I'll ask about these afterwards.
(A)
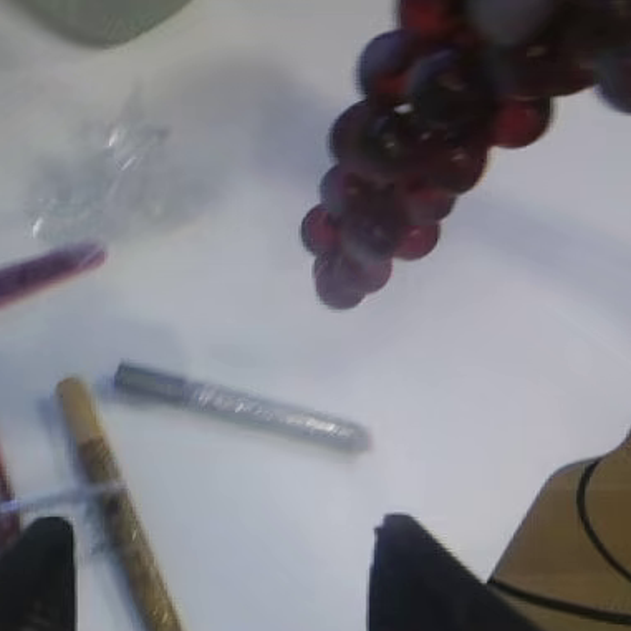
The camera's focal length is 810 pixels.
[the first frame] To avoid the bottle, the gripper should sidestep right.
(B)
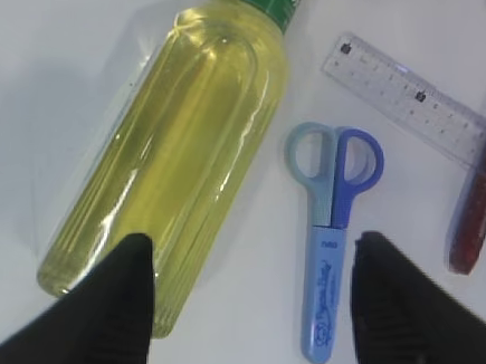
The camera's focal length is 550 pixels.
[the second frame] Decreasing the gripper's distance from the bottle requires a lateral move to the left.
